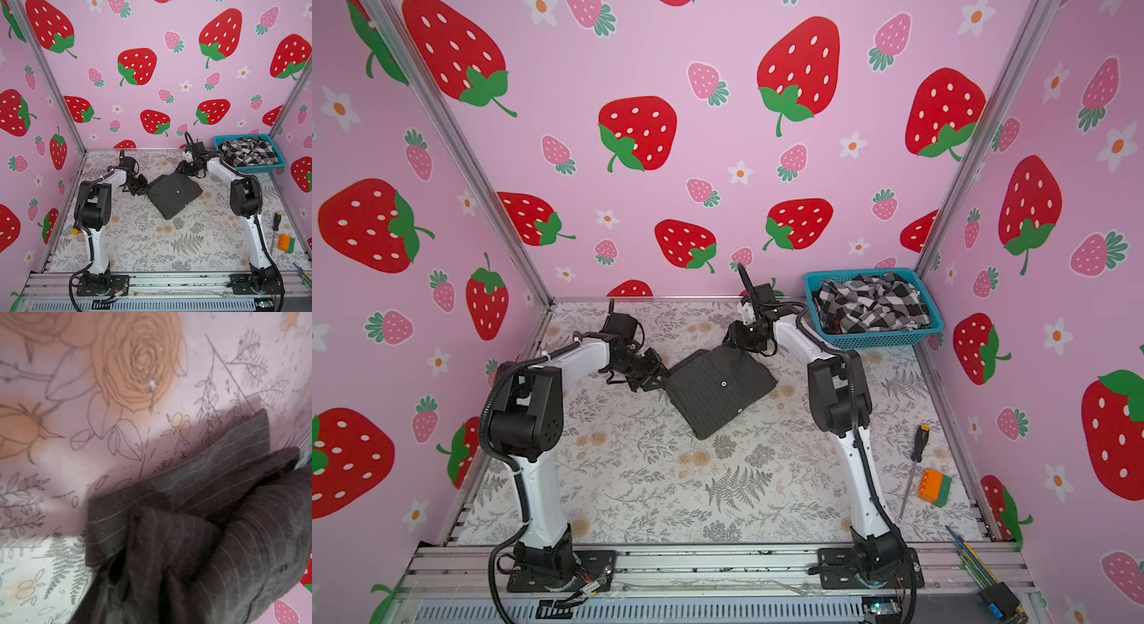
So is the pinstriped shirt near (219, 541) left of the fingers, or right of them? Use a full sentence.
With the gripper as reference, the pinstriped shirt near (219, 541) sits to the right.
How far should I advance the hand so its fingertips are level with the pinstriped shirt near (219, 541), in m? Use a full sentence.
To be level with the pinstriped shirt near (219, 541), the gripper must still advance 0.018 m.
